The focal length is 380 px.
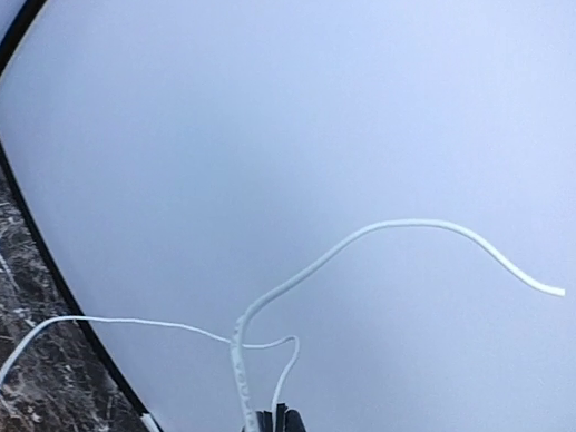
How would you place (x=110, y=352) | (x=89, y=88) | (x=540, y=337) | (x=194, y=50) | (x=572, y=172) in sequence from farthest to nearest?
1. (x=110, y=352)
2. (x=89, y=88)
3. (x=194, y=50)
4. (x=540, y=337)
5. (x=572, y=172)

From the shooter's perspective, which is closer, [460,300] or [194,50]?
[460,300]

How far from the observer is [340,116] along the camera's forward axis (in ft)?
1.462

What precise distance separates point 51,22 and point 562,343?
99.3 centimetres

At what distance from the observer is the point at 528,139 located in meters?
0.377

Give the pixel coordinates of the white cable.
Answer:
(242,375)

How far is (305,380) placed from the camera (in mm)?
501

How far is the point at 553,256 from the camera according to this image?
15.03 inches

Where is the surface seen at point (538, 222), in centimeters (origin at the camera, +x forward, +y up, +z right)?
(38.4, -0.4, 29.5)

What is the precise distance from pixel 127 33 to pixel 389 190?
464 mm

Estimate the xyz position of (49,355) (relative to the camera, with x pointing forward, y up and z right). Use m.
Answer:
(0.501, -0.222, -0.382)

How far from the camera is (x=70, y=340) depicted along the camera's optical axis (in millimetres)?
552

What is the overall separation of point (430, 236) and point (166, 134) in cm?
38.2

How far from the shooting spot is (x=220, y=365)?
540mm

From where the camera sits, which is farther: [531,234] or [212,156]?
[212,156]

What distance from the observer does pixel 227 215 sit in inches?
19.97

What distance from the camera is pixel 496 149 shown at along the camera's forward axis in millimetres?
392

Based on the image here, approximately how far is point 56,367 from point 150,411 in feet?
0.637
